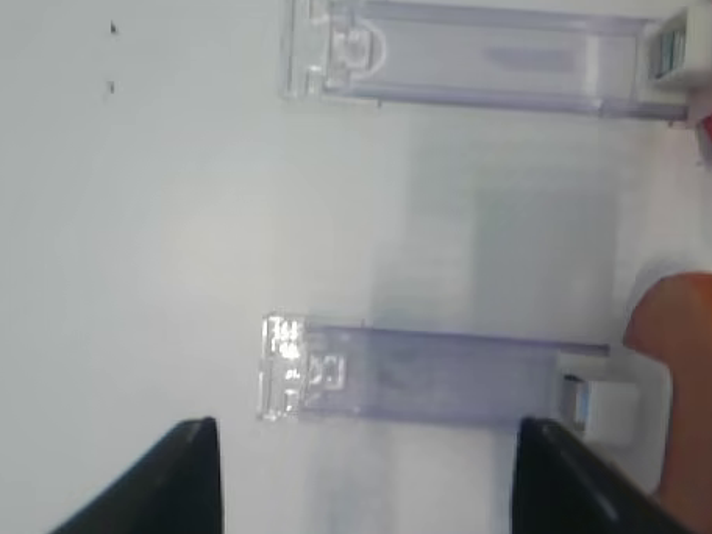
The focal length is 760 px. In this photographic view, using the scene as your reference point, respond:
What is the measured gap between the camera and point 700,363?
20.4 cm

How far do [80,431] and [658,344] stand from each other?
0.674ft

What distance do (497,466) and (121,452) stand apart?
0.14 m

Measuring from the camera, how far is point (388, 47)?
277 mm

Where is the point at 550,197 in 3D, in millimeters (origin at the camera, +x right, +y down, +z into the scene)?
(71, -25, 278)

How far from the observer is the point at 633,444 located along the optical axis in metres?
0.24

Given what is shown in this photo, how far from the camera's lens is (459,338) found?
0.28 meters

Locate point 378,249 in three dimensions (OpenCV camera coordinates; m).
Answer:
(0.008, -0.007, 0.281)

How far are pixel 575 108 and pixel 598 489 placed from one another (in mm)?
208

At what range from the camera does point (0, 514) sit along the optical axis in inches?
11.41

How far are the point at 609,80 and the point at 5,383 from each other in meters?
0.25

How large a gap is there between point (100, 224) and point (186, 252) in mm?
33

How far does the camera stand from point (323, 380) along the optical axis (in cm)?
28.4

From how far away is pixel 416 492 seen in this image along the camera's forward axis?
286 millimetres

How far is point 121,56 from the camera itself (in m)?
0.28

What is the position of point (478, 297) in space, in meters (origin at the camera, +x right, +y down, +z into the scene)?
(0.045, 0.011, 0.281)

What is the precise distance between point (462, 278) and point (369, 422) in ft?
0.21

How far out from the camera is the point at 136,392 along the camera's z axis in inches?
11.25
